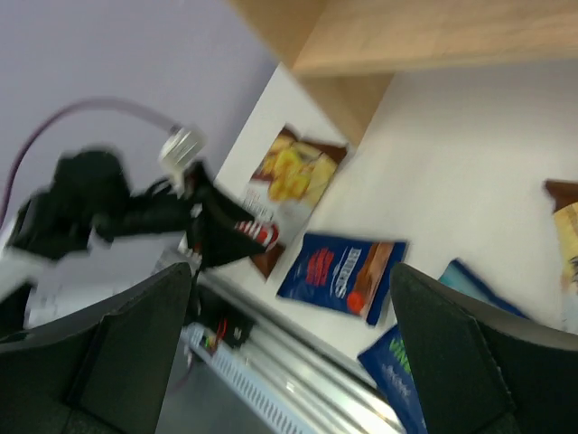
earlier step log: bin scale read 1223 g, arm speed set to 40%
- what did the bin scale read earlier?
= The bin scale read 1223 g.
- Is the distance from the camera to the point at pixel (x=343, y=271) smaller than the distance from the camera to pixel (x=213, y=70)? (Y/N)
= Y
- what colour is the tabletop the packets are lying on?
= The tabletop is white.
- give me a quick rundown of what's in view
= Several shiny printed packets, which look like snack bags, are lying on a flat surface below a wooden board structure. A black robot arm with a cable reaches in from the left, and metal rails run along the near edge. Two dark gripper fingers fill the bottom of the view.
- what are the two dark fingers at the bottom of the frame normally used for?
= They're normally used for grasping and holding objects.
